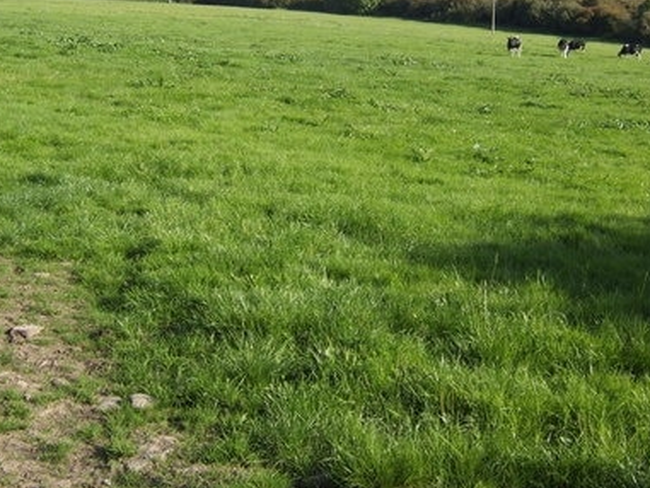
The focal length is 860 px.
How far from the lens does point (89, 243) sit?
890 cm

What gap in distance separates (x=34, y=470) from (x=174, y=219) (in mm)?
4949

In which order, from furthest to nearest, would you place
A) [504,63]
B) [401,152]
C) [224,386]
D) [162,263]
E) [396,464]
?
[504,63] → [401,152] → [162,263] → [224,386] → [396,464]

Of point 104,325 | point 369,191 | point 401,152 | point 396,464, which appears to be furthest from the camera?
point 401,152

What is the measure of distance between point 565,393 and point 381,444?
4.87 feet

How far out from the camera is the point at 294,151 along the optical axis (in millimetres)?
14533

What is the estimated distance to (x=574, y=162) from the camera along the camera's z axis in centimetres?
1577

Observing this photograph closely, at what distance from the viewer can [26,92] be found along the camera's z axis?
1939cm

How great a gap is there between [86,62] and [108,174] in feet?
47.4

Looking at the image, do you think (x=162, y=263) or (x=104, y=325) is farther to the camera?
(x=162, y=263)

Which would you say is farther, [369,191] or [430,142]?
[430,142]

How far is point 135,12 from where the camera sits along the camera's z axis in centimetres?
6064

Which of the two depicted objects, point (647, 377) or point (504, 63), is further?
point (504, 63)

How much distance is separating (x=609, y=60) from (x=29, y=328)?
51.8 m

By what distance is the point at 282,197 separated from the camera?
10.9 m

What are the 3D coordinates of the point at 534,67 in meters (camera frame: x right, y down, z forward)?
(9.76, -8.21, 39.38)

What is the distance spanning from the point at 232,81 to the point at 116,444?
19609 mm

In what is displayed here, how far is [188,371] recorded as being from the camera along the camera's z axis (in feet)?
20.1

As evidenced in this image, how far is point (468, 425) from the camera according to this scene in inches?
210

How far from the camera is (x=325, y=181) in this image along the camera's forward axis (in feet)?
39.9

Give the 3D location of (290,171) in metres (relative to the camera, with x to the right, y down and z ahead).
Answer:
(-0.50, -1.07, 12.63)

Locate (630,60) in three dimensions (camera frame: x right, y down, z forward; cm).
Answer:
(2021, -1213, 5596)

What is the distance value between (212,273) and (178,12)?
2504 inches
